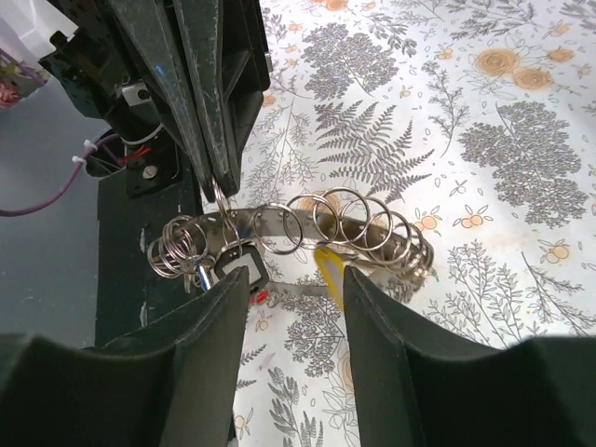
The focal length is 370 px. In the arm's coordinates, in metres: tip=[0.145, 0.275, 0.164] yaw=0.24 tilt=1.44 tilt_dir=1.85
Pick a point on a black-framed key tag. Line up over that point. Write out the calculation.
Black-framed key tag: at (251, 255)
Spot straight below the gripper: (352, 356)
Error right in the image ≈ -0.019 m
Error up in the image ≈ 0.011 m
Image right, in the arm's axes = (cos(yaw), sin(yaw)) = (cos(0.24), sin(0.24)) = (0.971, 0.238)
Image up, in the arm's axes = (-sin(yaw), cos(yaw)) = (-0.238, 0.971)
Move = error right · image right + error up · image up = -0.019 · (0.971, 0.238) + 0.011 · (-0.238, 0.971) = (-0.021, 0.006) m
New position = tip + move = (0.145, 0.275) + (-0.021, 0.006) = (0.124, 0.281) m
Length of the move = √((-0.021)² + 0.006²) = 0.022 m
Lined up before moving (within 0.02 m)? 0.022 ≥ 0.02, so no
